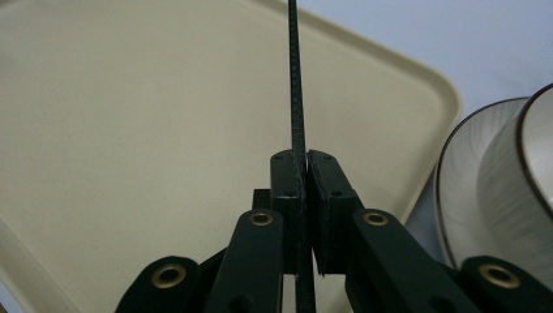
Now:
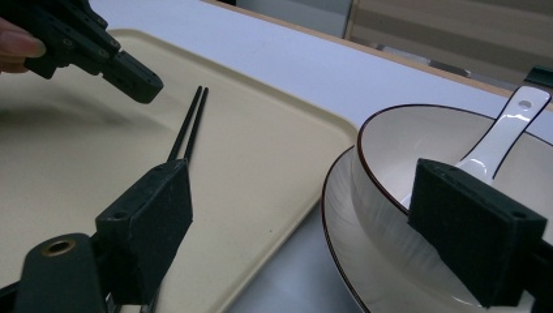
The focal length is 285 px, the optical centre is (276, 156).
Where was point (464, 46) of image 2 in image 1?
out of view
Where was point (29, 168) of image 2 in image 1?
[83, 162]
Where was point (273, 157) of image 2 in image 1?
[352, 131]
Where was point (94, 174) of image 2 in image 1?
[154, 166]
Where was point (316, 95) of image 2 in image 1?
[388, 33]
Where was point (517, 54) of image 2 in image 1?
out of view
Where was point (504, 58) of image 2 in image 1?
out of view
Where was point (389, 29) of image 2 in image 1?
out of view
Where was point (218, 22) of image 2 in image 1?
out of view
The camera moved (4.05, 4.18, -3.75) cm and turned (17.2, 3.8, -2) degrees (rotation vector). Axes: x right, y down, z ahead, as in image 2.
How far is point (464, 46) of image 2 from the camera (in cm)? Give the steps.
Match in image 1: out of view, so can't triangulate
Depth by eye ≈ 117.0 cm
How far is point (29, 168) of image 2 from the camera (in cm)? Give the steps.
Match in image 1: (83, 162)
Lens distortion: small
With the camera's turn undone = (83, 162) rotated by (-17.2, -3.8, 2) degrees = (41, 245)
Disparity in y = 245 - 168 = 77 px
Pixels from centre = 245 - 156 = 89 px
Depth = (focal length × move down - pixels from centre × move ahead) / disparity = (285 × 4.18 - 89 × (-3.75)) / 77 = (1191.3 - (-333.75)) / 77 = 1525.05 / 77 = 19.8 cm
